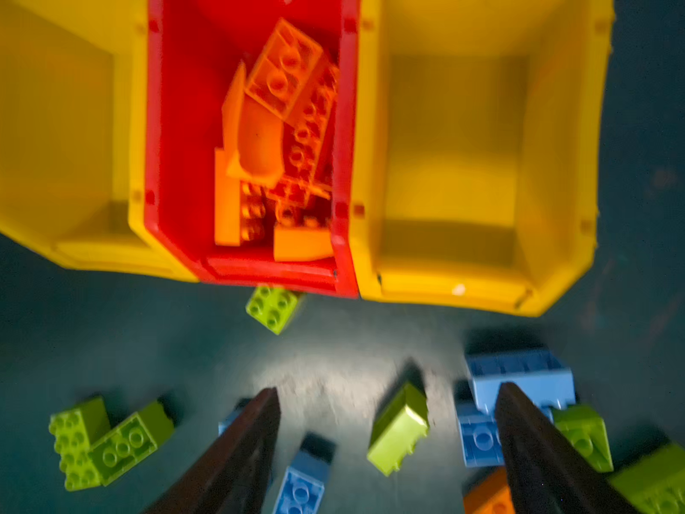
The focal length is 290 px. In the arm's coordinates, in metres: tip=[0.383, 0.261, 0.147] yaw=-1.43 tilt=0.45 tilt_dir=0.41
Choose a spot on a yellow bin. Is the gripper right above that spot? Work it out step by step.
Yellow bin: pixel (556, 178)
Where the gripper would land: (396, 299)
Gap right in the picture ≈ 0.090 m
Gap up in the picture ≈ 0.078 m
Picture right, in the arm's axes = (cos(yaw), sin(yaw)) = (cos(-1.43), sin(-1.43)) = (0.140, -0.990)
Picture up, in the arm's axes = (-sin(yaw), cos(yaw)) = (0.990, 0.140)
Move = gap right × picture right + gap up × picture up = 0.090 × (0.140, -0.990) + 0.078 × (0.990, 0.140) = (0.090, -0.078) m
Goal = tip + move = (0.383, 0.261) + (0.090, -0.078) = (0.473, 0.183) m
Distance to move = √(0.090² + (-0.078)²) = 0.119 m
Lined up (within 0.02 m)? 0.119 ≥ 0.02, so no
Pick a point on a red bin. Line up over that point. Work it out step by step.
Red bin: pixel (174, 133)
Where the gripper would land: (396, 299)
Gap right in the picture ≈ -0.125 m
Gap up in the picture ≈ 0.105 m
Picture right, in the arm's axes = (cos(yaw), sin(yaw)) = (cos(-1.43), sin(-1.43)) = (0.140, -0.990)
Picture up, in the arm's axes = (-sin(yaw), cos(yaw)) = (0.990, 0.140)
Move = gap right × picture right + gap up × picture up = -0.125 × (0.140, -0.990) + 0.105 × (0.990, 0.140) = (0.086, 0.138) m
Goal = tip + move = (0.383, 0.261) + (0.086, 0.138) = (0.469, 0.399) m
Distance to move = √(0.086² + 0.138²) = 0.163 m
Lined up before the move (within 0.02 m)? 0.163 ≥ 0.02, so no
